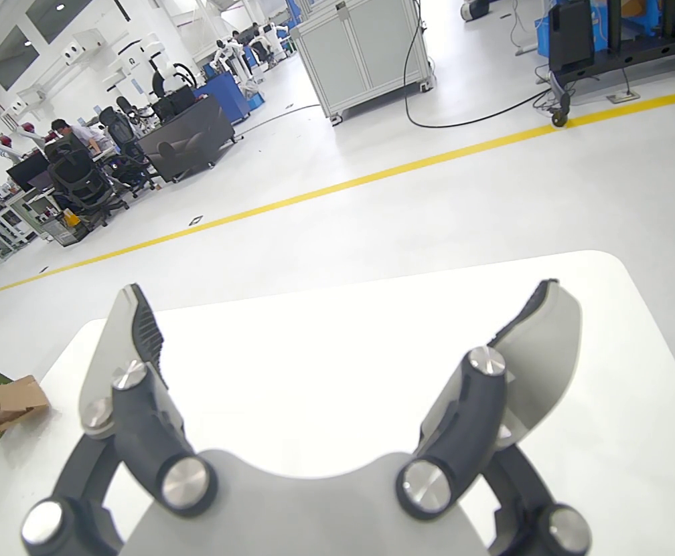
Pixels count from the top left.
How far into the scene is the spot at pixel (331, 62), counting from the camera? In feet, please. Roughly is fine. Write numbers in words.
Seven feet.
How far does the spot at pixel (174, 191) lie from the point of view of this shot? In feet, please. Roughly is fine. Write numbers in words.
Eleven feet.
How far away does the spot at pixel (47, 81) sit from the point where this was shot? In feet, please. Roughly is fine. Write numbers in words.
Fourteen feet.
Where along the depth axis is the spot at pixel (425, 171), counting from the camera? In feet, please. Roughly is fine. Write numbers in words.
Six feet.
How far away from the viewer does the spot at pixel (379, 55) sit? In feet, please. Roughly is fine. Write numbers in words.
Seven feet.
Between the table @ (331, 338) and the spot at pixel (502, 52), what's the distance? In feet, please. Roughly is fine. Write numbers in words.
Eleven feet.
